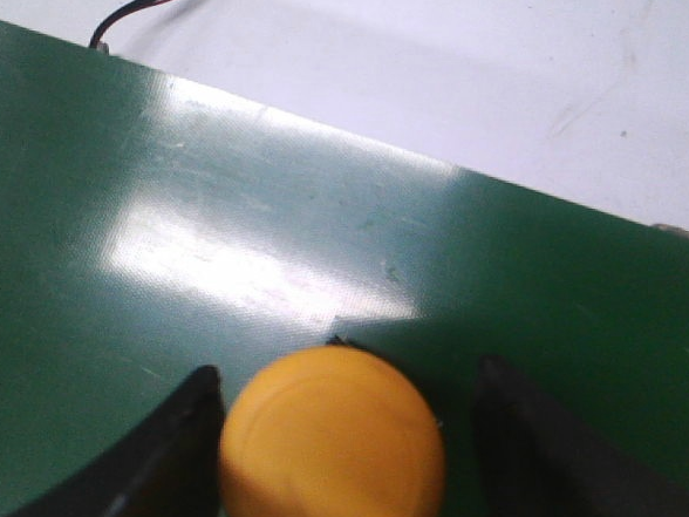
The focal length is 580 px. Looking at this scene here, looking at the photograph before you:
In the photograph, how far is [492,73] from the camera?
25.4 centimetres

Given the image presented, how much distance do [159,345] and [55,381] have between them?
0.033 m

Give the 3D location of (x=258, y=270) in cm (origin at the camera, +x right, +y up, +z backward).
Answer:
(-2.6, -0.4, -17.5)

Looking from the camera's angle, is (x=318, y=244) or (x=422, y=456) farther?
(x=318, y=244)

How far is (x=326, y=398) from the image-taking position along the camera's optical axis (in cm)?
10.1

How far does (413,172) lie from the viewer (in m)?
0.175

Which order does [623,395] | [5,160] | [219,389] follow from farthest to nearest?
[5,160], [623,395], [219,389]

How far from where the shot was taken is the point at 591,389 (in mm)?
163

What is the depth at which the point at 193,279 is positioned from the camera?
0.176m

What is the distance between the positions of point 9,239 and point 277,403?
0.127 meters

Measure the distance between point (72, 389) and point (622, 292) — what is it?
0.163 metres

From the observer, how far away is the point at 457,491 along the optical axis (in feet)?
0.529

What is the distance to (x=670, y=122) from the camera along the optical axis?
0.802 ft

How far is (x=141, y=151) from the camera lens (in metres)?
0.183

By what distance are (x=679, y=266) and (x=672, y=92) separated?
11.8cm

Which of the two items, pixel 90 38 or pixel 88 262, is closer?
pixel 88 262

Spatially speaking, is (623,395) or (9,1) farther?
(9,1)

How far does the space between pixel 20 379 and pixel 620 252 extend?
180mm

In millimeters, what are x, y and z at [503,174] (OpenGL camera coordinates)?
(68, 36, -246)

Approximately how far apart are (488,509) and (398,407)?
2.6 cm

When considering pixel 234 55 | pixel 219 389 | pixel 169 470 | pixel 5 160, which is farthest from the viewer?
pixel 234 55

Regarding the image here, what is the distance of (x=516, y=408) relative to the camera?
9.1cm

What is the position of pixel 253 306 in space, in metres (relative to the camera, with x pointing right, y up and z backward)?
(-0.027, -0.014, -0.173)
